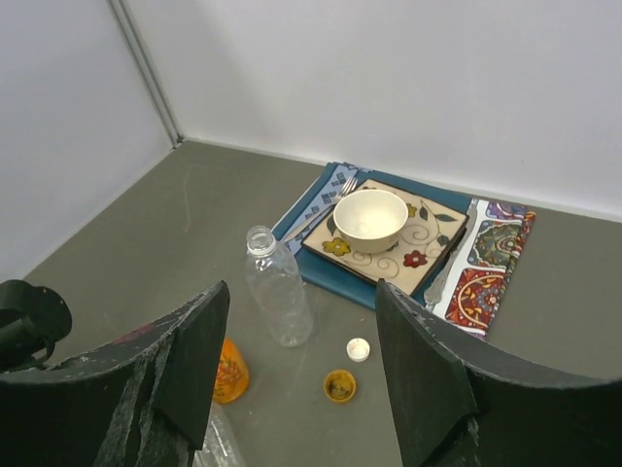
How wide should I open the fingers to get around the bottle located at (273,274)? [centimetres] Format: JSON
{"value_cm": 6.1}
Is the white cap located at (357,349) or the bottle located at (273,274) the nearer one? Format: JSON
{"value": "bottle"}
